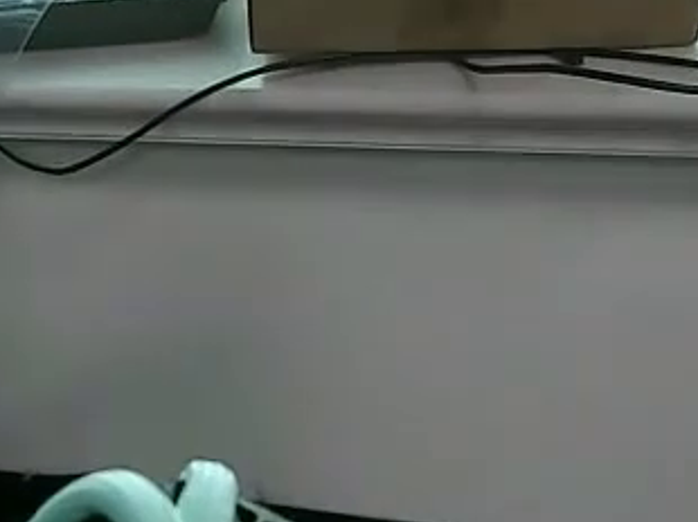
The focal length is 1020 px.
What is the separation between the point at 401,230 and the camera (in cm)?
50.0

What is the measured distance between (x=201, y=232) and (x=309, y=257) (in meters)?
0.06

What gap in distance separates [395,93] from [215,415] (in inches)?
9.45

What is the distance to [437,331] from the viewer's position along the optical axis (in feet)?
1.75

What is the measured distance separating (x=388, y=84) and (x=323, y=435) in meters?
0.23

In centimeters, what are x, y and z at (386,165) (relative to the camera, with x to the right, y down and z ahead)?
(1.7, -4.4, 47.9)

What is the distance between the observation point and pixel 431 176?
478mm

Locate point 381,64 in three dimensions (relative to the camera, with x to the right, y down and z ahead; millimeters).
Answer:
(14, -87, 464)

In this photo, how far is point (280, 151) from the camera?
48.2 cm

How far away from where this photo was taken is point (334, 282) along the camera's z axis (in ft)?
1.73

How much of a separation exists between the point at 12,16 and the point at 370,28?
17.0 centimetres

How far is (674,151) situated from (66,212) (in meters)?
0.29

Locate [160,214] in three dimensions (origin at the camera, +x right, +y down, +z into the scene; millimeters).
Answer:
(-96, -24, 519)

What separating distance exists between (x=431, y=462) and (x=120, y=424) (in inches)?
7.43

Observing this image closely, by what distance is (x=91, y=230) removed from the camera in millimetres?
534

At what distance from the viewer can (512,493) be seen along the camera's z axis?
58.4 centimetres

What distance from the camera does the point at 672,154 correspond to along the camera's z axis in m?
0.46

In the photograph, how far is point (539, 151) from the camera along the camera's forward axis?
46.4 centimetres
